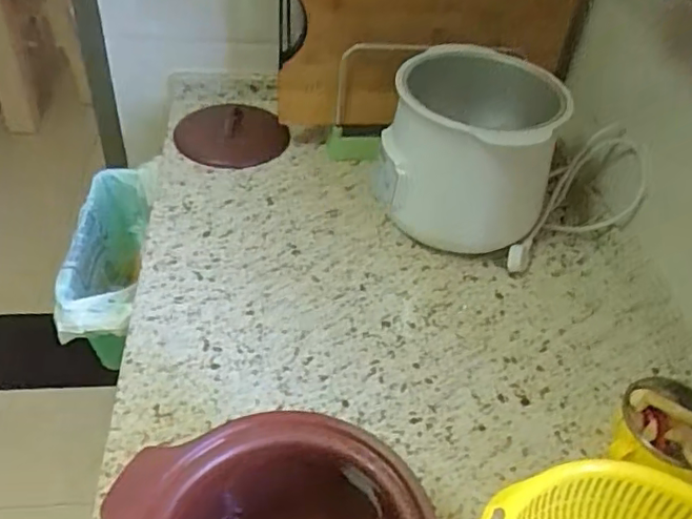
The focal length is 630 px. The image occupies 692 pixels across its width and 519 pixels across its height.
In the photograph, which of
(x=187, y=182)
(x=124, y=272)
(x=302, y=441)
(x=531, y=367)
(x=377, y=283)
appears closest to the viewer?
(x=302, y=441)

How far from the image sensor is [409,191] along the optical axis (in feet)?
2.423

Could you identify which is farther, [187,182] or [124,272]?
[124,272]

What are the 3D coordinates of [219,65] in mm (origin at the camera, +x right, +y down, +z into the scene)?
(-206, -315, 1023)

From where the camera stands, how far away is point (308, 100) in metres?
0.913

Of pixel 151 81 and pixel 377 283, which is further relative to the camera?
pixel 151 81

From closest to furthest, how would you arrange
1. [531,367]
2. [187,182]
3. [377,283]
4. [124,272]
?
[531,367] < [377,283] < [187,182] < [124,272]

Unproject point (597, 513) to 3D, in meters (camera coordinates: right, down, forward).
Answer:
(0.204, 0.206, 0.510)

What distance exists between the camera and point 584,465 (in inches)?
19.28

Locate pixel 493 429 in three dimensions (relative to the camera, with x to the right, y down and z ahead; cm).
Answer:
(14.4, 16.5, 61.2)

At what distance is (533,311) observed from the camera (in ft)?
2.394

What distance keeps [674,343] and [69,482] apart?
1.174m

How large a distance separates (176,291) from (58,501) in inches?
32.83

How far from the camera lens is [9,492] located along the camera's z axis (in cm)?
128.6

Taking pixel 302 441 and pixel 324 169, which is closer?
pixel 302 441

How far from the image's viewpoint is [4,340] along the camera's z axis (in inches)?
62.41

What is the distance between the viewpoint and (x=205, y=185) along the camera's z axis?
867 millimetres

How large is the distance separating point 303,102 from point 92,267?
14.93 inches

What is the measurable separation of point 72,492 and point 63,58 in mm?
1613

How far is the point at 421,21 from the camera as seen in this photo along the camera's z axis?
37.03 inches

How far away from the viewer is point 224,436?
0.439m

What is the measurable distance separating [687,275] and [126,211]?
2.576 ft

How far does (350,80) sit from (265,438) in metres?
0.573
